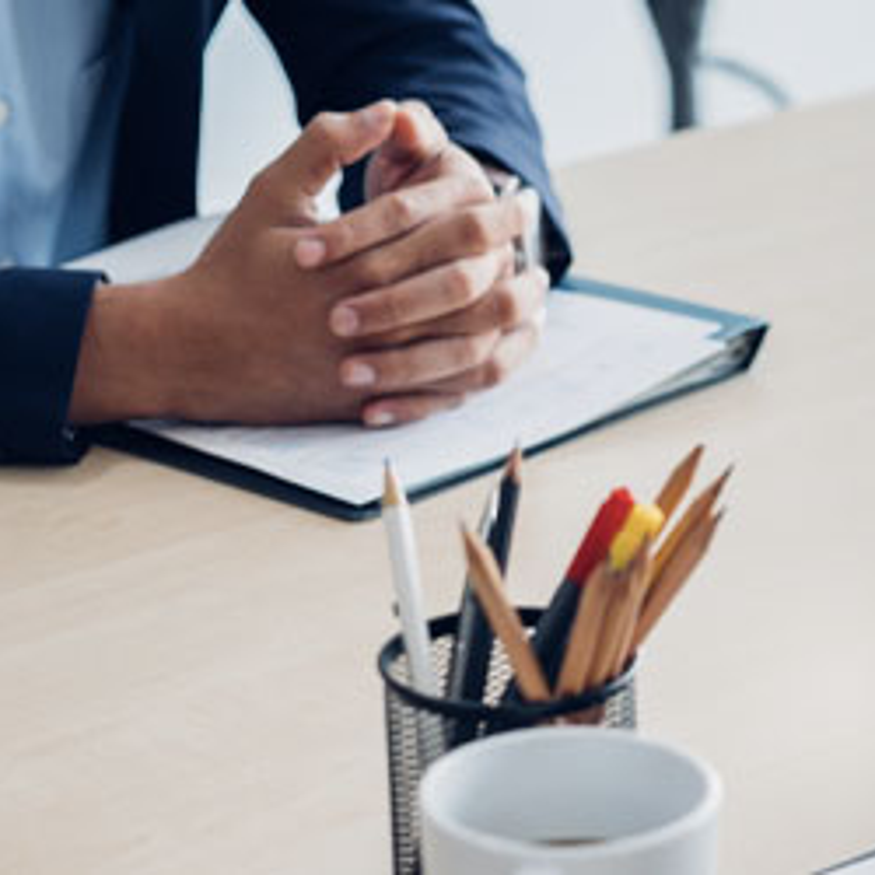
Operator: Depth reading at the pencil at (407, 582)? Measure in m. Just the number.
Robot: 1.2
Operator: is point (824, 603) more distant from the lens than point (834, 267)
Robot: No.
Operator: Pick the nearer of point (138, 26) and point (320, 642).
Robot: point (320, 642)
